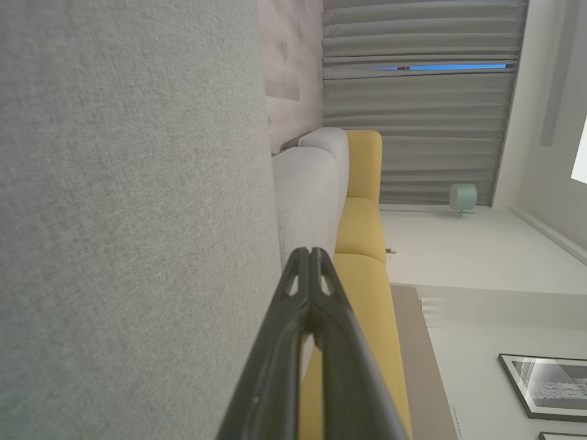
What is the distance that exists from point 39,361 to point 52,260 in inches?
1.82

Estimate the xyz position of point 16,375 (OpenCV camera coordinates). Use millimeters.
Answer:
(-118, 66, 123)

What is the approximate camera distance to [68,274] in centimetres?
14.9

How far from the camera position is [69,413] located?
0.147 m

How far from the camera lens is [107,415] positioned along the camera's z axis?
0.560 feet

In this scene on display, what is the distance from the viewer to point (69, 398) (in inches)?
5.80

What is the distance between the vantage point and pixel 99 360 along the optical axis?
0.518ft

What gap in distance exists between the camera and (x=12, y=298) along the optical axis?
0.123m

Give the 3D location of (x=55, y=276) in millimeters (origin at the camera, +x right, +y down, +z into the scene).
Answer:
(-114, 27, 144)

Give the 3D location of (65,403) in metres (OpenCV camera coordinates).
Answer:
(-0.114, 0.092, 0.145)

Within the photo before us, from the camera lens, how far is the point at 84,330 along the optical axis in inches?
6.09

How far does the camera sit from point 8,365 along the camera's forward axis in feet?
0.394

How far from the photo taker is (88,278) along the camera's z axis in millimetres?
156
